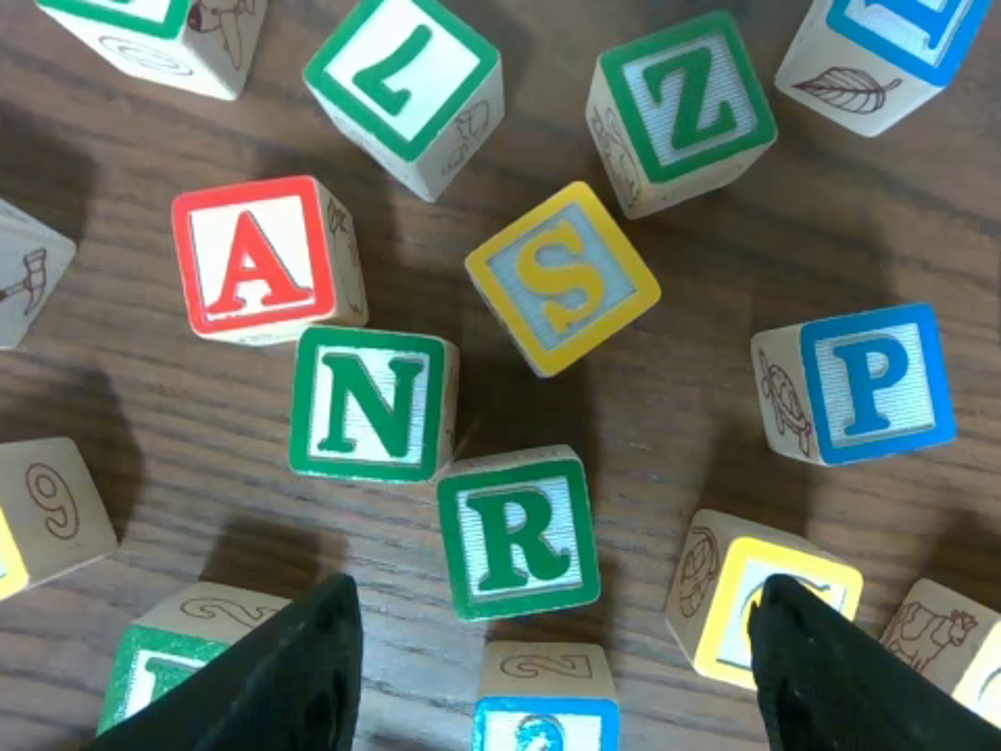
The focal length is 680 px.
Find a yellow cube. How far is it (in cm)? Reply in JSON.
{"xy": [739, 551], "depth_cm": 13.8}
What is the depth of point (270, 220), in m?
0.14
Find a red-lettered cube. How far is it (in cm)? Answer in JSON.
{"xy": [265, 232], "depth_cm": 13.5}
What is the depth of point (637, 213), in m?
0.16
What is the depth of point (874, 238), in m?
0.17
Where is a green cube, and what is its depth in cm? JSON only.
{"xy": [516, 510], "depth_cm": 13.6}
